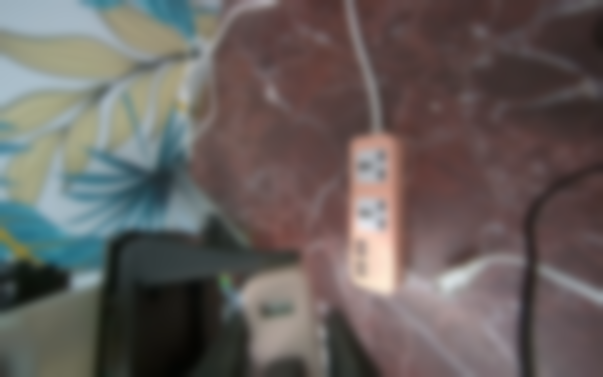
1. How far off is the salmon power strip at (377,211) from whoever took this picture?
265 millimeters
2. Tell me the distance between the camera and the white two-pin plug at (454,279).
226 millimeters
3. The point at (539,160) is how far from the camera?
211 millimeters
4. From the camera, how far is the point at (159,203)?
647 millimeters
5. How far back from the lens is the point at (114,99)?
470 millimeters
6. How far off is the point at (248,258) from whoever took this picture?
111 millimeters
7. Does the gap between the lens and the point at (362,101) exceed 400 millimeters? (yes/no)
no
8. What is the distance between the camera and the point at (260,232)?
427 millimeters
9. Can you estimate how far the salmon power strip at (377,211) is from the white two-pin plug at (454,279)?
86 millimeters
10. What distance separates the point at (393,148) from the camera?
253 millimeters
